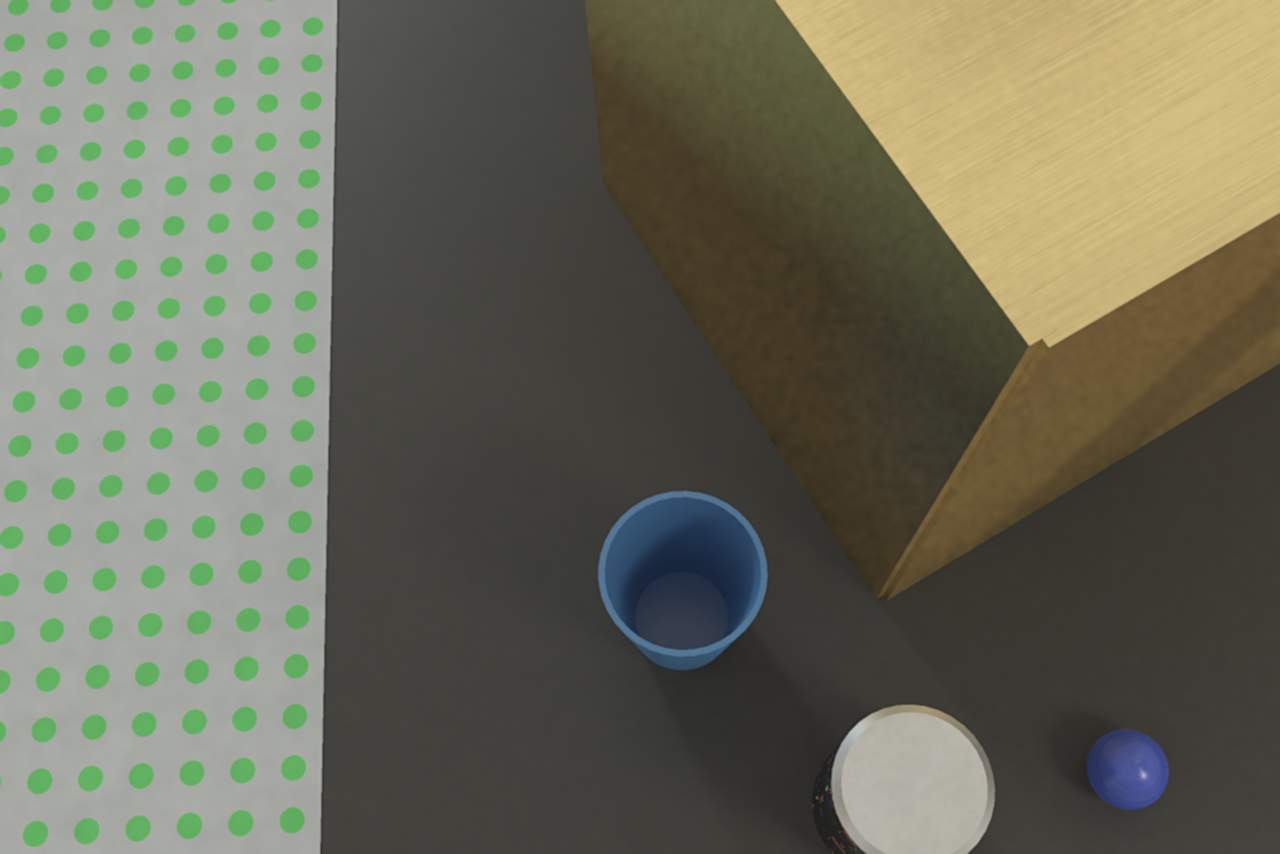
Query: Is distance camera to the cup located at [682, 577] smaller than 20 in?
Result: Nope
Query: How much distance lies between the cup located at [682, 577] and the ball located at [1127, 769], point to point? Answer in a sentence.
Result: In the real scene, the cup located at [682, 577] and the ball located at [1127, 769] are separated by 9.8 in, point to point.
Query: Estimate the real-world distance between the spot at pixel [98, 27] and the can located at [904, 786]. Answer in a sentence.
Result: Between the spot at pixel [98, 27] and the can located at [904, 786], the distance is 67.7 in.
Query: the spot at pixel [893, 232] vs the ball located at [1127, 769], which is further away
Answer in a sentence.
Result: Between the spot at pixel [893, 232] and the ball located at [1127, 769], the object deeper in the scene is the ball located at [1127, 769].
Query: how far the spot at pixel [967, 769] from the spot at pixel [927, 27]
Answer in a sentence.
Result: The straight-line distance between the spot at pixel [967, 769] and the spot at pixel [927, 27] is 13.5 in.
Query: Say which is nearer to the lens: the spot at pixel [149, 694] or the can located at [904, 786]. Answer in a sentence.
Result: Of the can located at [904, 786] and the spot at pixel [149, 694], the one nearer the lens is the can located at [904, 786].
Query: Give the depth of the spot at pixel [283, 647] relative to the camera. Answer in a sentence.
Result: Measured from the camera, the spot at pixel [283, 647] is 67.3 in away.
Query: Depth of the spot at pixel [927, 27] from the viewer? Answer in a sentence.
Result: The distance from the camera to the spot at pixel [927, 27] is 19.5 in.
